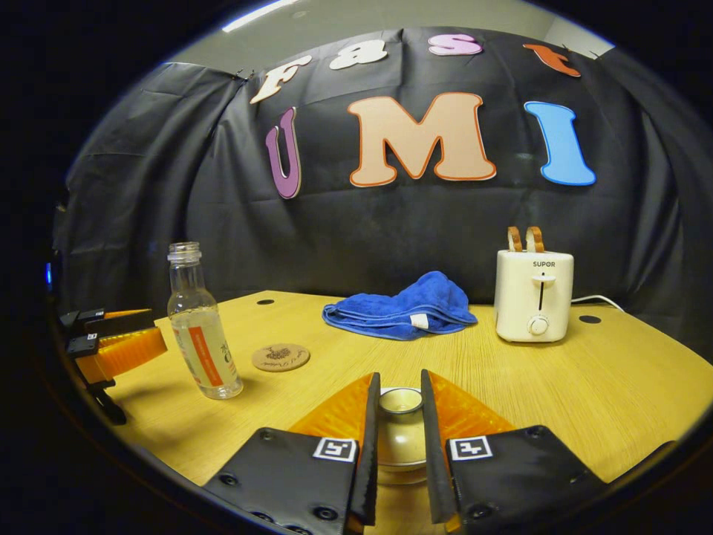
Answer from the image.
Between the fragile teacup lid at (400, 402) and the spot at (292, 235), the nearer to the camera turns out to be the fragile teacup lid at (400, 402).
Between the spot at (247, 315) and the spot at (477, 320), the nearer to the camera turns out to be the spot at (477, 320).
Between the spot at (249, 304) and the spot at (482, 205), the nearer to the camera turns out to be the spot at (482, 205).
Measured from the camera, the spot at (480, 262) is 0.557 m away.
